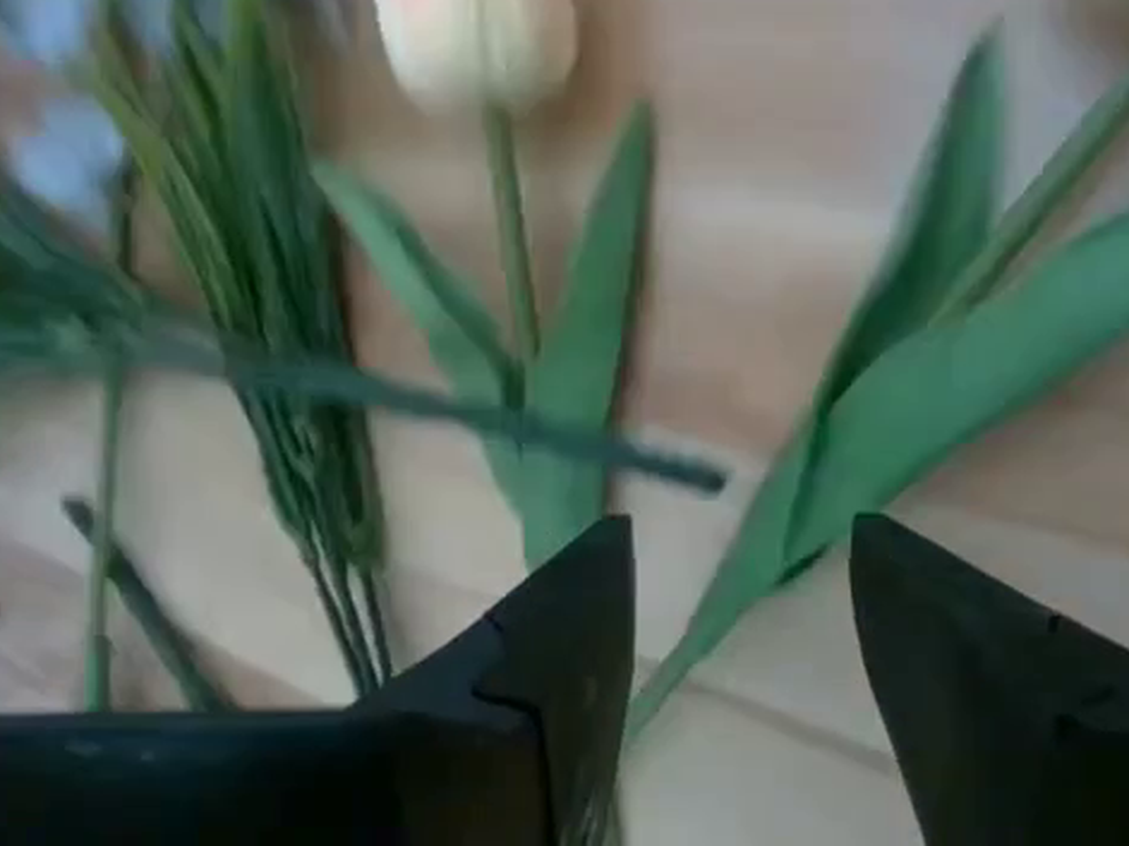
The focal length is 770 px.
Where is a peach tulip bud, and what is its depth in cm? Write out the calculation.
Location: (480, 39)
Edges: (387, 46), (576, 46)
Apparent span = 576 - 387 = 189 px
Physical span ≈ 3.3 cm
Distance = focal length * physical span / apparent span = 770 * 3.3 / 189 = 13.4 cm
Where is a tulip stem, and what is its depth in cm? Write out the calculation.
Location: (497, 118)
Edges: (496, 105), (528, 360)
Apparent span = sqrt((528 - 496)^2 + (360 - 105)^2) = 257 px
Physical span ≈ 4.7 cm
Distance = focal length * physical span / apparent span = 770 * 4.7 / 257 = 14.1 cm
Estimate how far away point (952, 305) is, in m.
0.113
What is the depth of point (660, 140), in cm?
13.9
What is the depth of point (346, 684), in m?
0.193
